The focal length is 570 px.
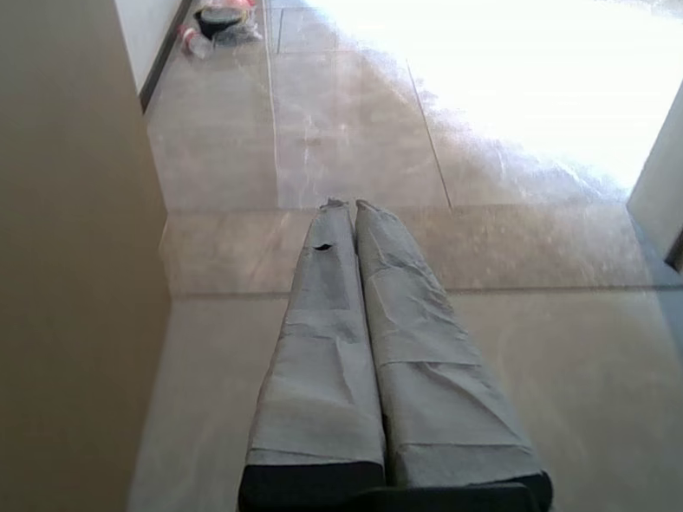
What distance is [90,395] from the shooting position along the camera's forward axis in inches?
25.13

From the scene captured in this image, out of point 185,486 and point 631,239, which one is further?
point 631,239

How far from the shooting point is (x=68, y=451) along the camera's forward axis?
0.577 meters

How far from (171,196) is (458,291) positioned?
656 millimetres

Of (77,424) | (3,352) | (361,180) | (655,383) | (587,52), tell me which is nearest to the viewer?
(3,352)

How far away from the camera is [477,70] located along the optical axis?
5.623 ft

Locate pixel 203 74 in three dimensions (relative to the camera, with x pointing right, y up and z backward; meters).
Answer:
(-0.425, 0.554, -1.697)

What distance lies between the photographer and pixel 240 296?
102.4 cm

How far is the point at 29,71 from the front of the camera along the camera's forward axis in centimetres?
51.8

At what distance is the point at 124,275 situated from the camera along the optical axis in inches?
30.21

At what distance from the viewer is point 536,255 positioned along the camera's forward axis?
111.9 centimetres

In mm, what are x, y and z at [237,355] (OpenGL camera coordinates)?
(-174, -165, -928)

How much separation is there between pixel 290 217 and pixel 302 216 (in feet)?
0.086

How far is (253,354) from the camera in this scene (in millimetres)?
932

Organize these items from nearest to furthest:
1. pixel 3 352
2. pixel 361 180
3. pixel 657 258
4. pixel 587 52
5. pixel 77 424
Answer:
pixel 3 352 → pixel 77 424 → pixel 657 258 → pixel 361 180 → pixel 587 52

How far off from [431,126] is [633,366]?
2.555 ft

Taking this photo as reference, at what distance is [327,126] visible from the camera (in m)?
1.471

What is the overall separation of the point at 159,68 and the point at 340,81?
1.816 ft

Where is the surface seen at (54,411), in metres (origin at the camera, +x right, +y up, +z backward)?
(-0.289, -0.156, -0.549)

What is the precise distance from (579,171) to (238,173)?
30.90 inches

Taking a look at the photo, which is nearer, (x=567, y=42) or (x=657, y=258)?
(x=657, y=258)

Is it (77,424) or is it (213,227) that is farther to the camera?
(213,227)

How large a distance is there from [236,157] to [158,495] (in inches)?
32.77
